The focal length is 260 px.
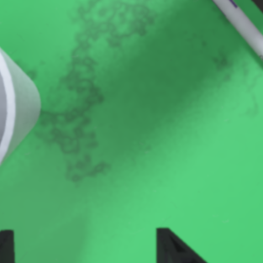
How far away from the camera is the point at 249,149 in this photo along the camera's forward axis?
22.4 cm

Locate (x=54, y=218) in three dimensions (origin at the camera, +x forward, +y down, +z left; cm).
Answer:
(20.8, 6.9, 6.2)

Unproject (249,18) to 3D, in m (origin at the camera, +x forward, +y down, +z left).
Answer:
(0.211, -0.092, -0.095)

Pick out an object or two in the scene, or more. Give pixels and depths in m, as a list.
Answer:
- pen [236, 17]: 0.199 m

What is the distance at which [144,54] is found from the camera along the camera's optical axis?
0.665ft

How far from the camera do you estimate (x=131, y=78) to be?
0.20m

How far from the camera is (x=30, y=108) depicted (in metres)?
0.14

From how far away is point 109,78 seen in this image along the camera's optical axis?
0.659 ft

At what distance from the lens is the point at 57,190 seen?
0.20 metres

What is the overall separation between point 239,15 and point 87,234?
0.686ft

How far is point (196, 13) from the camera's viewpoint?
0.672 feet

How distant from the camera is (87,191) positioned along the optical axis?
0.21 m
